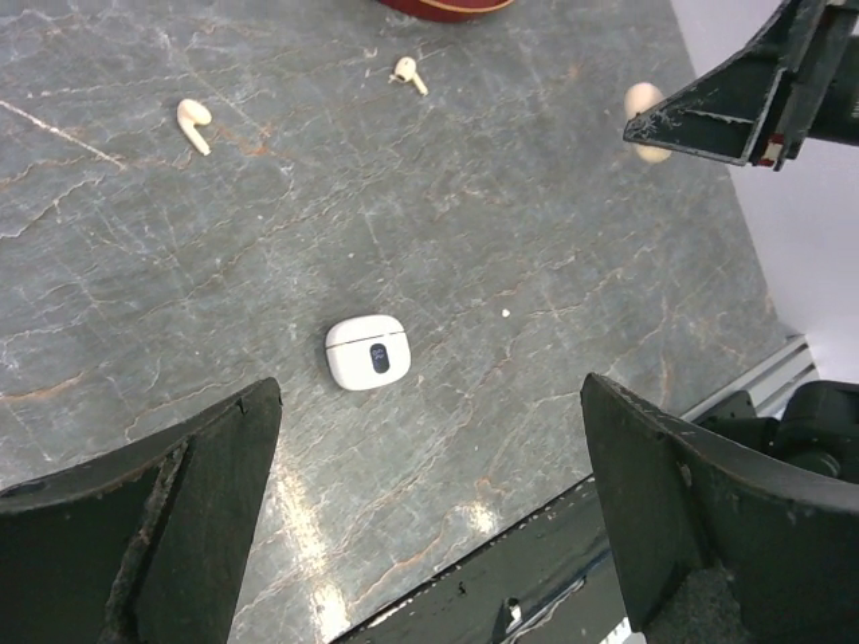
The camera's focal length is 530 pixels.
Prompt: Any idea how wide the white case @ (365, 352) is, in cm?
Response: 5.2

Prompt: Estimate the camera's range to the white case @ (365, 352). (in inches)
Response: 12.6

